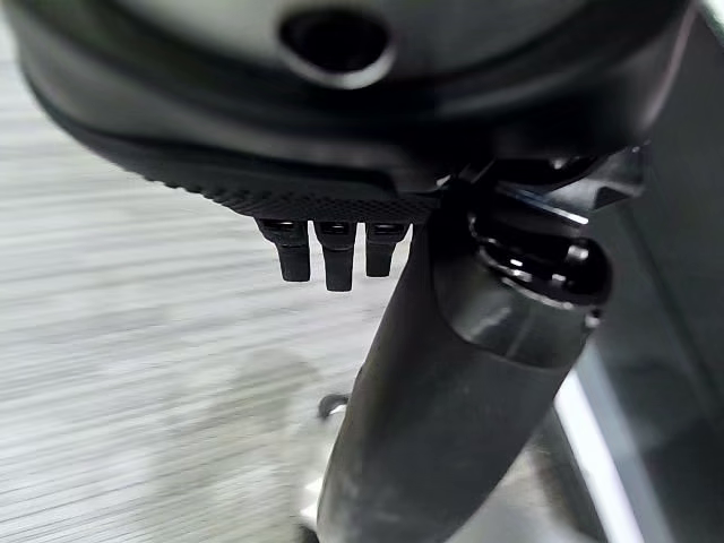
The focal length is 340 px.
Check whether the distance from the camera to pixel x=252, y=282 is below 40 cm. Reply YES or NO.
NO
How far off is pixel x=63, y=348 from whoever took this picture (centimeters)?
53.5 cm
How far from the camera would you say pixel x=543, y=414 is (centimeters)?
7.1 cm
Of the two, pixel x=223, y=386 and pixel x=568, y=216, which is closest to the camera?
pixel x=568, y=216
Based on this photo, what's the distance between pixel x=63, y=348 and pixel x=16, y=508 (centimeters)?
22.8 cm
